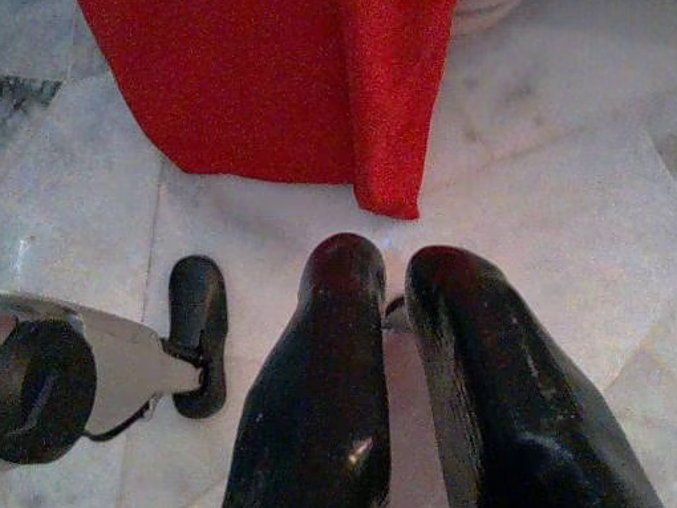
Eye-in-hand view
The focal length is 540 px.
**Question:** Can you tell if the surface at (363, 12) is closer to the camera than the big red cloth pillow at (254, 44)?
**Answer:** Yep.

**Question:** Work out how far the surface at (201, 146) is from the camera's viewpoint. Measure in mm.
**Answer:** Roughly 575 mm.

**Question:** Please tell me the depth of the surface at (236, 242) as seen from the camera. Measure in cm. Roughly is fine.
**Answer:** Roughly 64 cm.

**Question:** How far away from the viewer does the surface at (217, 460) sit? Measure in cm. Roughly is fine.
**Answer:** Roughly 65 cm.

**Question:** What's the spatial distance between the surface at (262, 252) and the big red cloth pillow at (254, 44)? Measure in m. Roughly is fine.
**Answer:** Roughly 0.29 m.

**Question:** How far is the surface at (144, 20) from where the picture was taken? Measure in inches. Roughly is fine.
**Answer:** Roughly 16 in.

